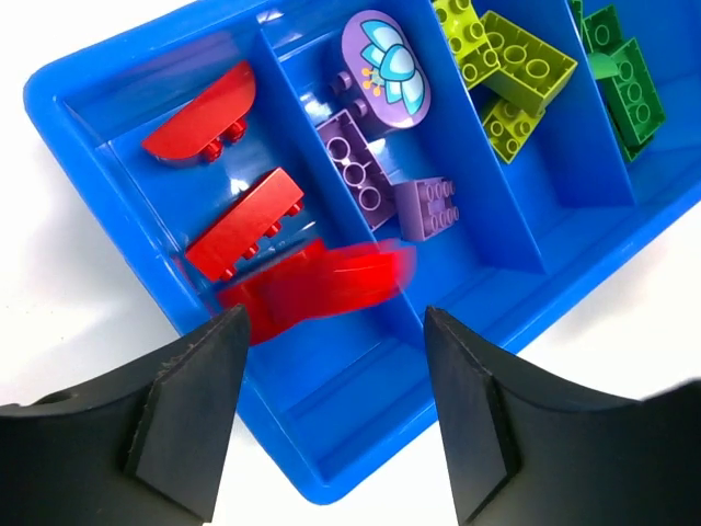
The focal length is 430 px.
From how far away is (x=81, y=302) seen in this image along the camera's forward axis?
0.715 feet

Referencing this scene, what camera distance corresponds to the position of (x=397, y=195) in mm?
229

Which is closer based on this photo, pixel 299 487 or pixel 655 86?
pixel 299 487

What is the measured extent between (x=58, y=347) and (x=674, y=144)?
409 millimetres

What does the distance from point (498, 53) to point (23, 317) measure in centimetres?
29.8

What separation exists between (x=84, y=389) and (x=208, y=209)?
162mm

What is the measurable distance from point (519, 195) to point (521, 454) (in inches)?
10.45

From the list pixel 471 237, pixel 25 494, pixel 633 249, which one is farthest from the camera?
pixel 471 237

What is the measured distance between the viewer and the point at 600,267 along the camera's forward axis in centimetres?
22.7

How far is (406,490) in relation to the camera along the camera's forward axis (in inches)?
11.65

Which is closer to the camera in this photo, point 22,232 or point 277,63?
point 277,63

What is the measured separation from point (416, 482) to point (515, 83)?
0.877 feet

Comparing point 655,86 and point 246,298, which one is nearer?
point 246,298

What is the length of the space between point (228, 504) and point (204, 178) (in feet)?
0.62

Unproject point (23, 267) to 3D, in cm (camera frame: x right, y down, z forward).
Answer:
(-16.2, 0.2, 20.8)

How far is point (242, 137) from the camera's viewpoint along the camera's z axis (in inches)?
9.13

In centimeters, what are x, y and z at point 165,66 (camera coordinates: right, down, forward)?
(-7.2, -7.5, 16.3)

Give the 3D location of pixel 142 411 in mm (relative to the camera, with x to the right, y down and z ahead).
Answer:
(-38, 26, 76)

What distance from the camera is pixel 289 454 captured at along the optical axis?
17.8 cm

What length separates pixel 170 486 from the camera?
0.09m

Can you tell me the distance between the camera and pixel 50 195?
0.687 feet

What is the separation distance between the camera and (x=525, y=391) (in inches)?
2.96

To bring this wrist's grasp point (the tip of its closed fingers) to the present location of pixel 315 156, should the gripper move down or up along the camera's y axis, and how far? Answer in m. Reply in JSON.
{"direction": "up", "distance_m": 0.070}

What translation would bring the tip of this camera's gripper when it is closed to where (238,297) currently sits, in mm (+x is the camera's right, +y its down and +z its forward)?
(-50, -2, 59)

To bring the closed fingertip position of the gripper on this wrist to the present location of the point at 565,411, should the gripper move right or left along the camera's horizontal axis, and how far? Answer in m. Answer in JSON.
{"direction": "right", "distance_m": 0.033}

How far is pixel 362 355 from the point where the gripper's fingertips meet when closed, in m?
0.13

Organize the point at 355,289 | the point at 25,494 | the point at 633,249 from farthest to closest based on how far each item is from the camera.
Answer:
the point at 633,249 > the point at 355,289 > the point at 25,494
